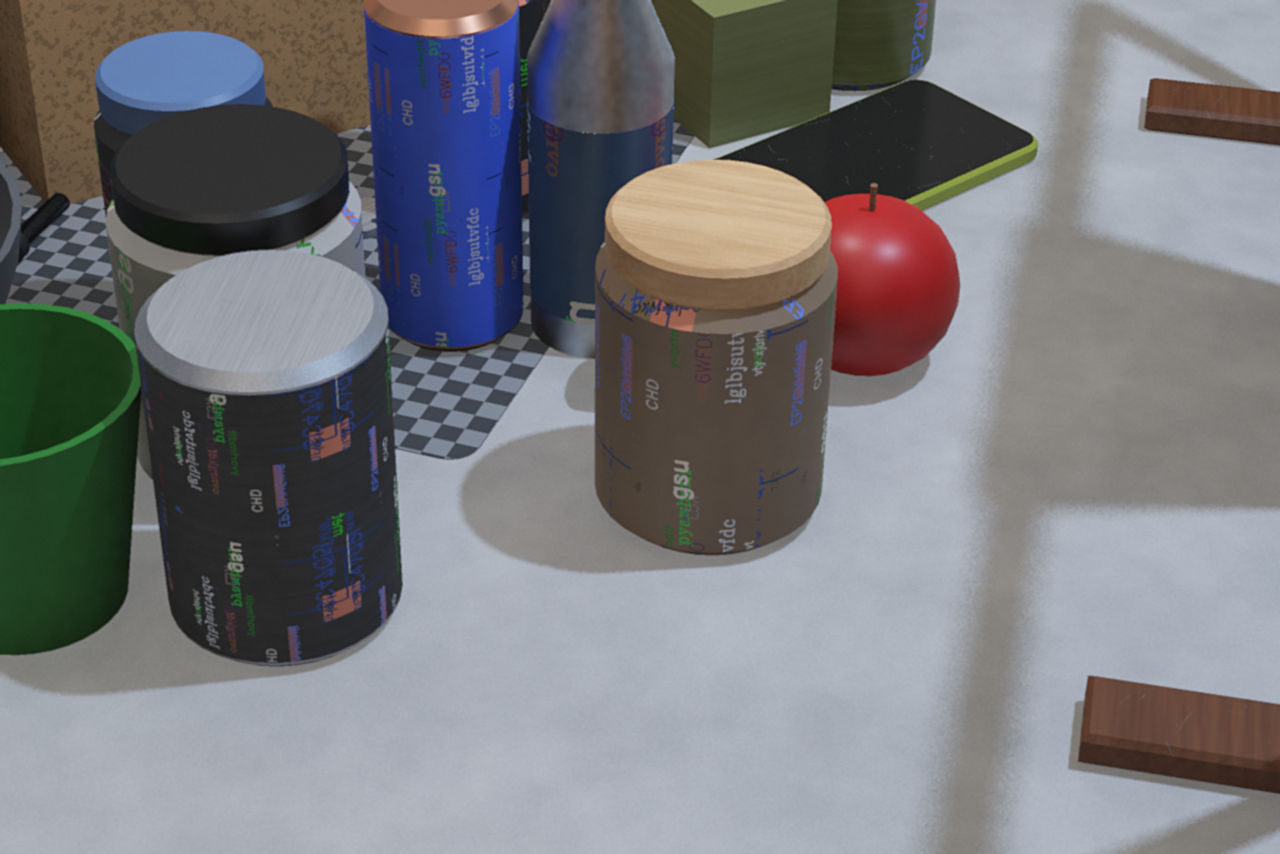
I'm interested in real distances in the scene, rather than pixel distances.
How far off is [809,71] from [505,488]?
0.942ft

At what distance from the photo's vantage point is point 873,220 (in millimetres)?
850

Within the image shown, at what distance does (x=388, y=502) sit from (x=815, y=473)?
0.478 ft

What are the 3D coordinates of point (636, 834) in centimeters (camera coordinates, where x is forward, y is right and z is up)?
(69.1, -0.1, -11.6)

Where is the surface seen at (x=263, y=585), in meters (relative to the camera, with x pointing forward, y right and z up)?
(0.723, -0.112, -0.047)

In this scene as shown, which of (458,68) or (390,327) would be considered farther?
(390,327)

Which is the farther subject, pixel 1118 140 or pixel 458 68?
pixel 1118 140

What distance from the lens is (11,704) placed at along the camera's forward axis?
0.732 meters

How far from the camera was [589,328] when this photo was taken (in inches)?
34.62

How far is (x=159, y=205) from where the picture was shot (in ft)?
2.447

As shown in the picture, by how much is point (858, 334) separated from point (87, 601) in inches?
11.01

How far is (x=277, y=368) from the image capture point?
68.5 centimetres

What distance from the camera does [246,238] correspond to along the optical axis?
2.449ft

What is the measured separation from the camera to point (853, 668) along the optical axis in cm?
75.1

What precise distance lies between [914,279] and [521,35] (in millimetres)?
185

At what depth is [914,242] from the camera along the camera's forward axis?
2.780 feet

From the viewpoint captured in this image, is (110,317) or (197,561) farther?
(110,317)
